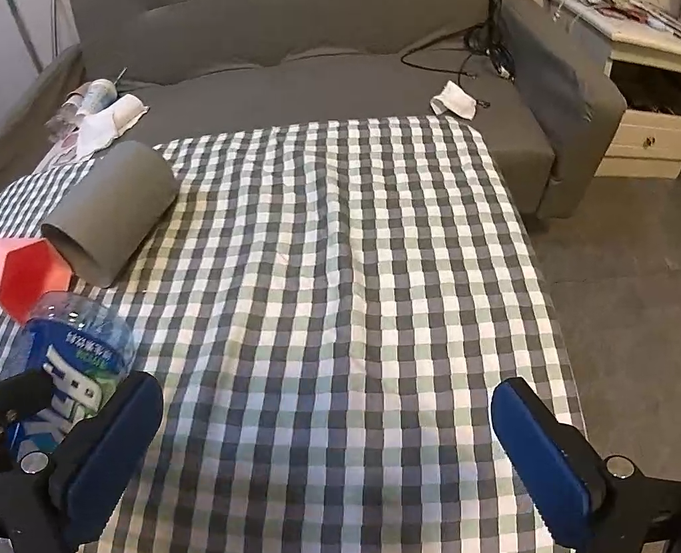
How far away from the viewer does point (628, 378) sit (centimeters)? 65.4 cm.
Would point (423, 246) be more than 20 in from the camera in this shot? no
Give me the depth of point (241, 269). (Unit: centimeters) Depth: 26.7 cm.
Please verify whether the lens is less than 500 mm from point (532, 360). yes
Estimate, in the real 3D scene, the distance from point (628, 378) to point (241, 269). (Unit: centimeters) Straight line: 77.6 cm.
